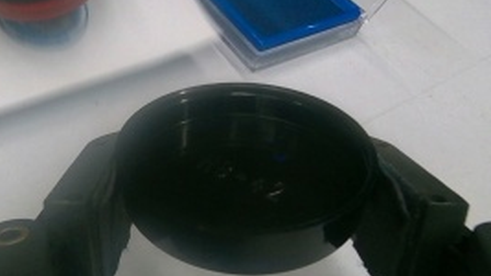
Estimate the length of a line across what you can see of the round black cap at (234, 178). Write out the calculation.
Physical span ~ 4.9 cm
Endpoints: (116, 178), (374, 178)
Span in the image = 374 - 116 = 258 px
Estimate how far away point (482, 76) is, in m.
0.26
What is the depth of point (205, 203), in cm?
8.4
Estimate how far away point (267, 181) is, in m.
0.09
